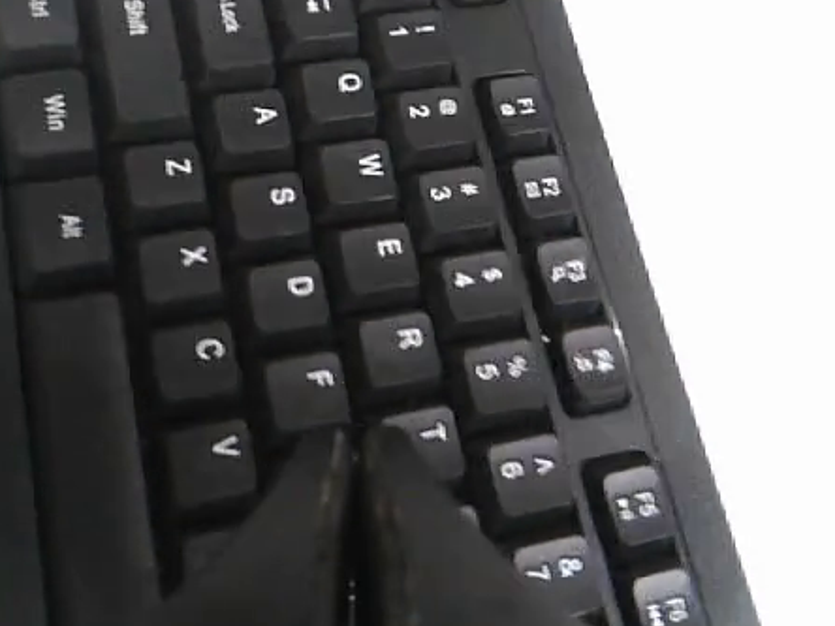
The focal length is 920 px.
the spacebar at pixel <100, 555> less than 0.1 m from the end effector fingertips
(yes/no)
Yes.

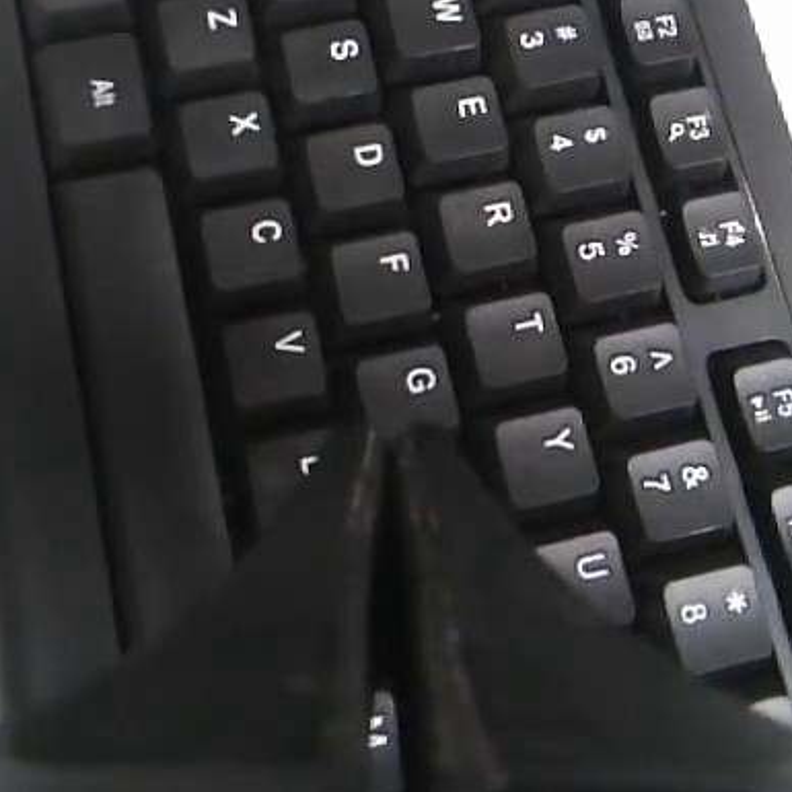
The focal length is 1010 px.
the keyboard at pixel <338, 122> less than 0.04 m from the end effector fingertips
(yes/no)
No.

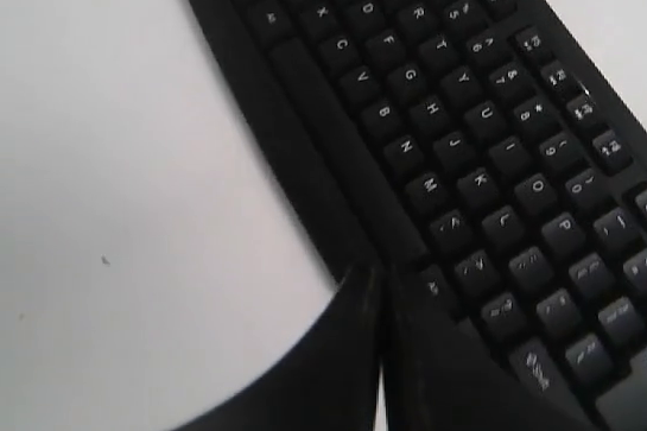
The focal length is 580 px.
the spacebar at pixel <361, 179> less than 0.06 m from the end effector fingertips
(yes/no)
No.

